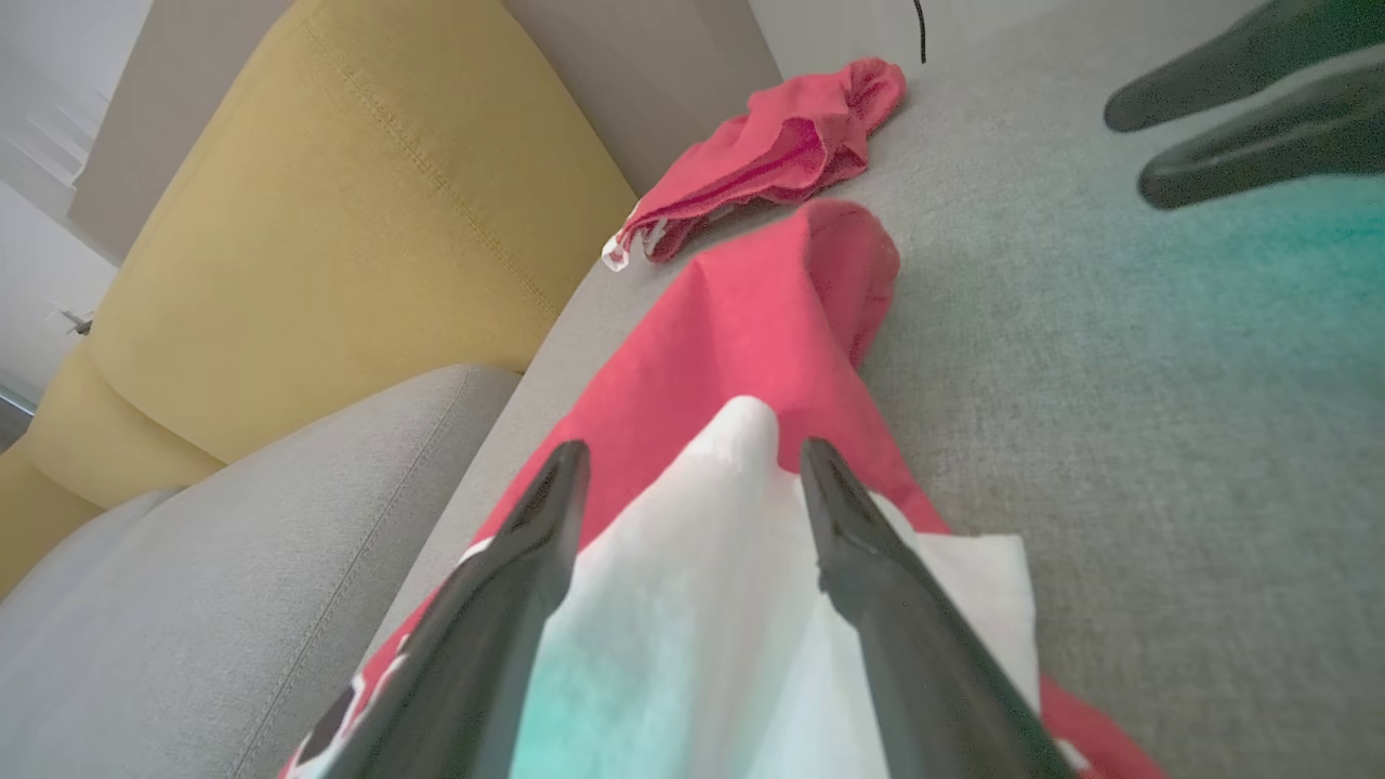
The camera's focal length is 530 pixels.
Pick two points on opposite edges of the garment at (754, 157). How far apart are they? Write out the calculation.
Physical size ≈ 17.0 cm
Edges: (634, 210), (904, 92)
Size in pixels = √((904 − 634)² + (210 − 92)²) = 295 px
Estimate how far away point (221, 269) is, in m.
0.648
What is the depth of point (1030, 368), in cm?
14.2
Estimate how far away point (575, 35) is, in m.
0.632
